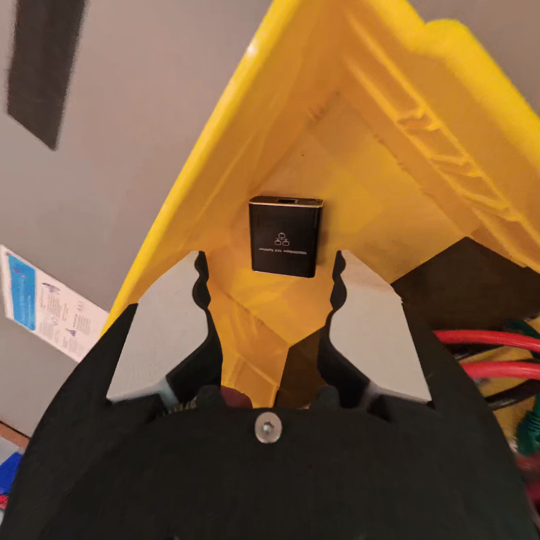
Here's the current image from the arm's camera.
Operator: How far from the camera would you say pixel 317,246 is?
Options: 0.167m | 0.078m | 0.245m | 0.114m
Robot: 0.167m
Operator: Am I right that pixel 48,337 is closer to the camera than pixel 185,375, or not?
Options: Yes | No
Robot: No
Operator: From the camera, how far is pixel 191,48?
Options: 0.032m | 0.068m | 0.145m
Robot: 0.145m
Operator: Camera distance of pixel 415,114?
Options: 0.081m | 0.038m
Robot: 0.081m
